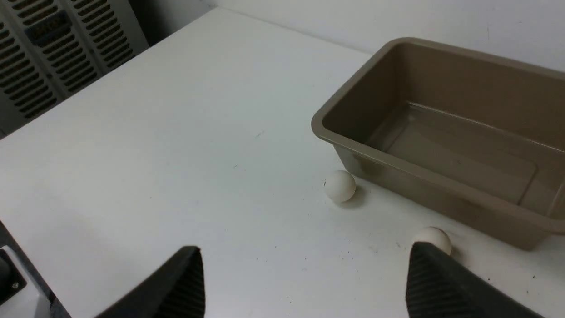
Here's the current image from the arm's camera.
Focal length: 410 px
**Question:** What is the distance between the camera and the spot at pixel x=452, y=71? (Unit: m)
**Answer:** 0.56 metres

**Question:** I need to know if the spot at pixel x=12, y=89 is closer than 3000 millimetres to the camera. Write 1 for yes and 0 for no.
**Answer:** 1

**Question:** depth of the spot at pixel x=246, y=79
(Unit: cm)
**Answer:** 81 centimetres

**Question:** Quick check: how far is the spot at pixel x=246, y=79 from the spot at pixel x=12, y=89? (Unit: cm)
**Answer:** 67 centimetres

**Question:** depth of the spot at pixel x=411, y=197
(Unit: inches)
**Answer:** 20 inches

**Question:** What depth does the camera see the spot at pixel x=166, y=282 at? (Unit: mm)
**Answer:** 92 millimetres

